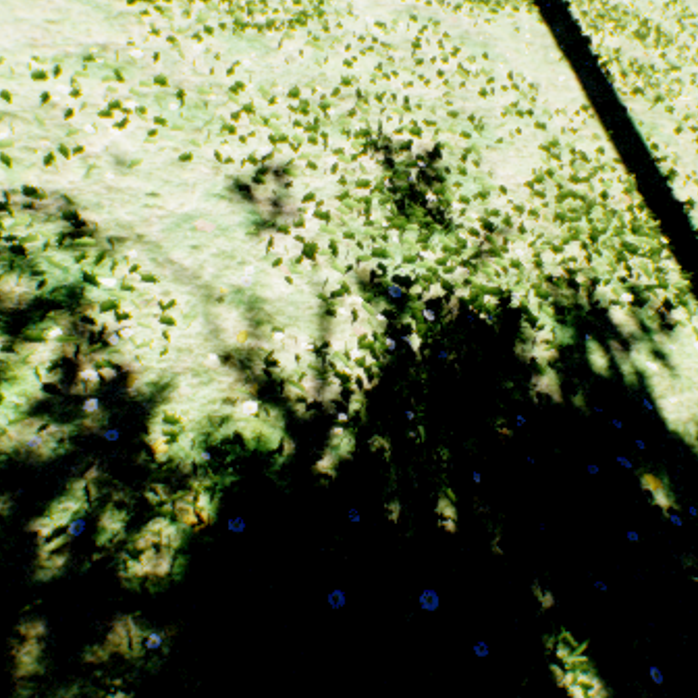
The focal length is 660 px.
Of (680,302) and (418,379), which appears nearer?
(418,379)

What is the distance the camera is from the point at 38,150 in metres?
4.52

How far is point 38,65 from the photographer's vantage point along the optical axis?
509cm

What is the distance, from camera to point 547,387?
4413mm

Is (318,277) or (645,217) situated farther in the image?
(645,217)

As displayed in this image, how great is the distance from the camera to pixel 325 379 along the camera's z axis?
3969 mm

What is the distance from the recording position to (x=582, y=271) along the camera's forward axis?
5.32 meters

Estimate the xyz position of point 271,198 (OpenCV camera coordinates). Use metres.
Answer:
(-0.57, -1.12, 4.85)

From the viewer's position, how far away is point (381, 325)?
14.3 feet

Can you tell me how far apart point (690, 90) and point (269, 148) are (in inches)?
260

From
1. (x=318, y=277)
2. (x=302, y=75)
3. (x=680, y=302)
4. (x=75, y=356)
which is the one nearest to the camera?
(x=75, y=356)

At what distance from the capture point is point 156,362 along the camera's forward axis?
12.3ft

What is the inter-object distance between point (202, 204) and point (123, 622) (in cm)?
270

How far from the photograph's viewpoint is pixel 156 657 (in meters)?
2.92

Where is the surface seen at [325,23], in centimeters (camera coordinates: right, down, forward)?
(-25, -344, 673)

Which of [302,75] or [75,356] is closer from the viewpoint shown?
[75,356]

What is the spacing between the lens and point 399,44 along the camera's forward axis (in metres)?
6.99

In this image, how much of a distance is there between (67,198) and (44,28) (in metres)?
2.15

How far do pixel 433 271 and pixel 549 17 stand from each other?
20.0 ft

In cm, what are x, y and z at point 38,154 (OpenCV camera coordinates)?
(-208, -132, 450)

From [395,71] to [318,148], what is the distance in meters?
1.72

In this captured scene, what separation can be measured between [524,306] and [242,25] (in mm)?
3917

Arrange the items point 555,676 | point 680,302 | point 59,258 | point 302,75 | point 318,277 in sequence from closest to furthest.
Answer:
1. point 555,676
2. point 59,258
3. point 318,277
4. point 680,302
5. point 302,75
